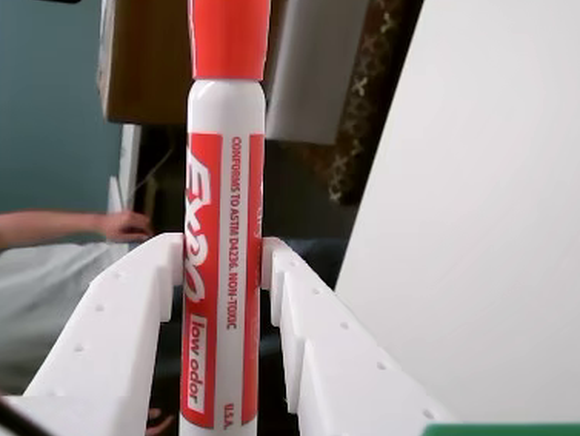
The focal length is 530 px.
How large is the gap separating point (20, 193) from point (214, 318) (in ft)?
10.861

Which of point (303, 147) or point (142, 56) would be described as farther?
point (303, 147)

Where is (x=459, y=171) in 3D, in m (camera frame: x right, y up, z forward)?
(0.121, 0.034, 0.403)

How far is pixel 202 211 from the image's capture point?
150 millimetres

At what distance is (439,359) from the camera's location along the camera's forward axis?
0.429 m

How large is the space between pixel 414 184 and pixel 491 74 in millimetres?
111

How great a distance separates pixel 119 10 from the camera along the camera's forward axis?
2.430ft

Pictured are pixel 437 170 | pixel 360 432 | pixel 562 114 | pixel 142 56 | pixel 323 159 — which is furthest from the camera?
pixel 323 159

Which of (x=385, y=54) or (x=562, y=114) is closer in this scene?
(x=562, y=114)

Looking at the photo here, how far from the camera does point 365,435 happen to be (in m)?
0.083

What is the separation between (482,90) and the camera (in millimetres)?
379

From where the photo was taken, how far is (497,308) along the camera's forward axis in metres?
0.374

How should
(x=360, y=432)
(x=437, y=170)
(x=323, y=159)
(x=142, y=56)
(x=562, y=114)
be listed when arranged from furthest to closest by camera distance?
(x=323, y=159)
(x=142, y=56)
(x=437, y=170)
(x=562, y=114)
(x=360, y=432)

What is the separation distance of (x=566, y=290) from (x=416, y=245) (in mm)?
138

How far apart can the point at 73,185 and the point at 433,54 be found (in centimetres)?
306.7

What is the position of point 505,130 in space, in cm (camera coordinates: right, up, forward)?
(13.8, 5.7, 36.2)

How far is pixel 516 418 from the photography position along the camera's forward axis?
36.0 cm

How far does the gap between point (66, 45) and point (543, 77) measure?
2.847 metres

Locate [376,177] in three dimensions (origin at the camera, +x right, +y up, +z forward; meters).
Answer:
(0.079, 0.037, 0.505)

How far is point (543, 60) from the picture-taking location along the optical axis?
0.333 m

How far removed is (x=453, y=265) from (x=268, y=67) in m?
0.553

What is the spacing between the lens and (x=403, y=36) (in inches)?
33.64

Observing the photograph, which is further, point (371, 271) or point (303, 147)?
point (303, 147)
